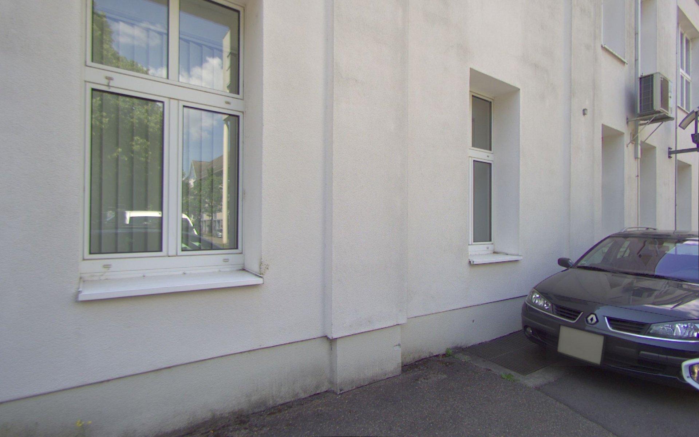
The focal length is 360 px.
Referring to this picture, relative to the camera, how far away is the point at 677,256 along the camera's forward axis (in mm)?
5354

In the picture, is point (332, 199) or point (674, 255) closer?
point (332, 199)

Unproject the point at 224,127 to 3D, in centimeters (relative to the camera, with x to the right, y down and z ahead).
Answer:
(-128, -90, 359)

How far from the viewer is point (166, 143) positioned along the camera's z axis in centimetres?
275

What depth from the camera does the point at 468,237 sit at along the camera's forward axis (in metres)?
5.11

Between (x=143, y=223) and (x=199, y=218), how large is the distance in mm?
491

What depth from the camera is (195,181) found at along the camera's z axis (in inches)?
135

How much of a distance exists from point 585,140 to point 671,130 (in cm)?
640

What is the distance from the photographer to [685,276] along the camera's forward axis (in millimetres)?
3632

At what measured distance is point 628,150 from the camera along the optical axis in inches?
303

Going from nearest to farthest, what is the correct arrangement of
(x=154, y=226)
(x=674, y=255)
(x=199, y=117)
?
(x=154, y=226) < (x=199, y=117) < (x=674, y=255)

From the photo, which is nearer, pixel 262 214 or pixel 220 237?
pixel 262 214

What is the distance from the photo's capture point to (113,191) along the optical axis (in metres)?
2.87

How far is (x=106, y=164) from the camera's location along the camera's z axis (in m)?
2.93

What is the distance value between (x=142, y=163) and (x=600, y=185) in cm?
839

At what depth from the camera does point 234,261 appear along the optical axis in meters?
3.11

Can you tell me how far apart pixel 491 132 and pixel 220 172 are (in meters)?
3.90

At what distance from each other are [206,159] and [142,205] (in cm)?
71

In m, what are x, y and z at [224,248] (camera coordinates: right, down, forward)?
(-1.18, 0.24, 3.31)

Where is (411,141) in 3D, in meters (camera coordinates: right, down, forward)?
(0.64, -0.82, 3.82)

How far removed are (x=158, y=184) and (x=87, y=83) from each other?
78 centimetres

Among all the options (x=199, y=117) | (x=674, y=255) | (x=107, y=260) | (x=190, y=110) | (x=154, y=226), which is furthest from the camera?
(x=674, y=255)

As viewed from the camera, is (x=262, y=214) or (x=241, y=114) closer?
(x=262, y=214)
